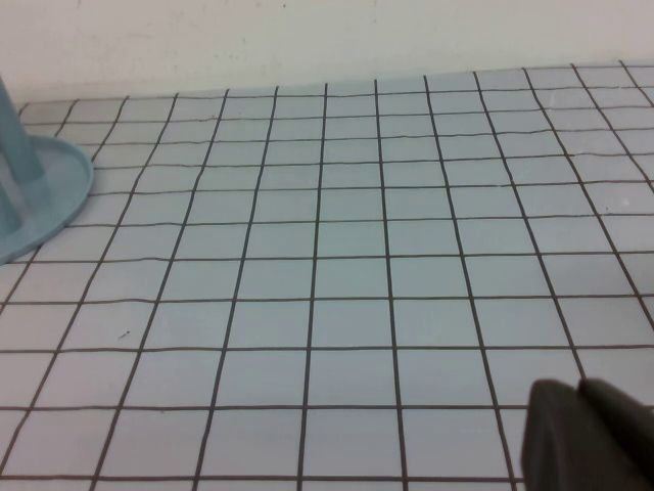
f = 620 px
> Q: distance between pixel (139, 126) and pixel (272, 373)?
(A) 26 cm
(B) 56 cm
(A)
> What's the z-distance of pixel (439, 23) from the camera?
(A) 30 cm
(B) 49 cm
(B)
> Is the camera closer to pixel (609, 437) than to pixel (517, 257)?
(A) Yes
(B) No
(A)
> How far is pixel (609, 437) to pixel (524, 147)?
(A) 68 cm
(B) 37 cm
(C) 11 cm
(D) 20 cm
(B)
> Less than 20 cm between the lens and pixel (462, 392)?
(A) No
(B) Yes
(A)
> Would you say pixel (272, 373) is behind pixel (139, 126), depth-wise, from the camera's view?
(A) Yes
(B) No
(B)
